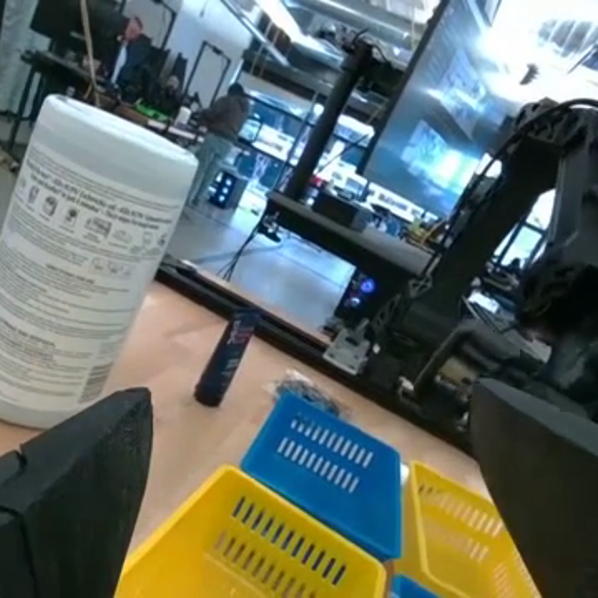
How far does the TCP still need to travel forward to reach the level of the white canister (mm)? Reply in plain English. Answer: Roughly 224 mm ahead of the tips.
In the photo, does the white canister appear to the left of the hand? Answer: Yes.
